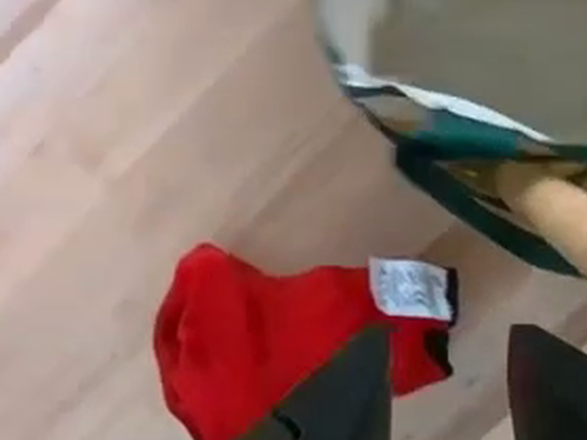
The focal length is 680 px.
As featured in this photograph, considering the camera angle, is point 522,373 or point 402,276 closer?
point 522,373

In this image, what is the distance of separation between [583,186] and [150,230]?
0.246 meters

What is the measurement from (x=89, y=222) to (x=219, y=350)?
4.92 inches

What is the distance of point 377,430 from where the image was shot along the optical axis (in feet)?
0.270

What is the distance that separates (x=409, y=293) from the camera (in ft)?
0.941

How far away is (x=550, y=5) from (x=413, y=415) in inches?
8.57

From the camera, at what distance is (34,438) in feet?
1.265

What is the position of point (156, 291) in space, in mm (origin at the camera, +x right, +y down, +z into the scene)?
(-71, 38, 371)

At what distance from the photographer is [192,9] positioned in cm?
36.8

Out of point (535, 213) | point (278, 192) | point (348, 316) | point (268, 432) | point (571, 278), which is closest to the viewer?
point (268, 432)

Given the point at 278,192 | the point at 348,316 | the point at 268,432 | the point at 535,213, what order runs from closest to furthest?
the point at 268,432
the point at 535,213
the point at 348,316
the point at 278,192

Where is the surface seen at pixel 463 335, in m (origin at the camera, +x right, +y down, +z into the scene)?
(0.086, 0.059, 0.335)

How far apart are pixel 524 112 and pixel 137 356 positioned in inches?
9.35

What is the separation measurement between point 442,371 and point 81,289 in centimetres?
19.7

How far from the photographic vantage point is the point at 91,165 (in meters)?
0.379

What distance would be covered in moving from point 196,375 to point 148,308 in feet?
0.282

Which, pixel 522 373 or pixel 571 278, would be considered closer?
pixel 522 373

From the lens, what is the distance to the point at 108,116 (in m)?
0.377

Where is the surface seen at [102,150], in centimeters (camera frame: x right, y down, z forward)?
(-9.9, -3.6, 37.8)

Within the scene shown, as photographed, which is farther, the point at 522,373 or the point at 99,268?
the point at 99,268

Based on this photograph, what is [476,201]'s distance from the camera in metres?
0.200

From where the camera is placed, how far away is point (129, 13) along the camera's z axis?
0.375 metres

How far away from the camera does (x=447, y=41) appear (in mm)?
338
